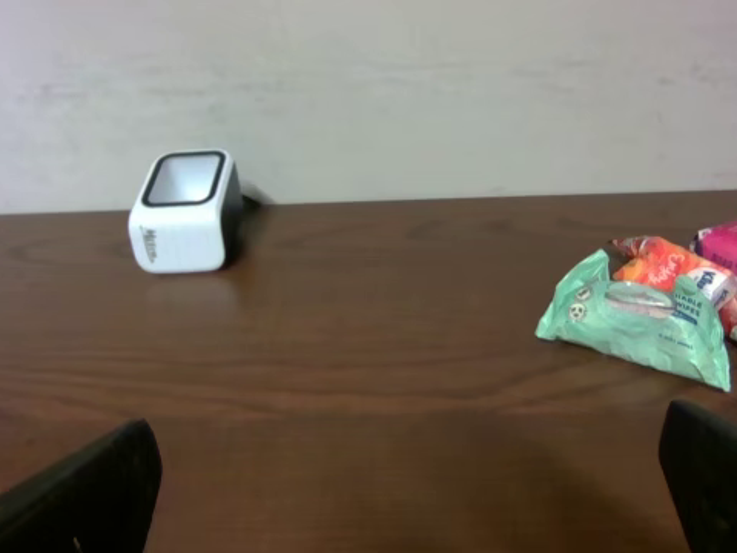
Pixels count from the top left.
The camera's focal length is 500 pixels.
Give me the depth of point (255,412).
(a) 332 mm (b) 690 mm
a

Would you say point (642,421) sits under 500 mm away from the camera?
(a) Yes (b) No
a

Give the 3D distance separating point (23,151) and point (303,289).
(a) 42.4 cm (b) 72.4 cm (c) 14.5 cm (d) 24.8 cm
a

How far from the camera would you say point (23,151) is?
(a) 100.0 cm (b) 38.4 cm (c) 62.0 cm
c

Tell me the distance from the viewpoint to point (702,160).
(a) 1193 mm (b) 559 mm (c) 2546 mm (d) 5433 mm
b

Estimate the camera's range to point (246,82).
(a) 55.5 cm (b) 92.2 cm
a

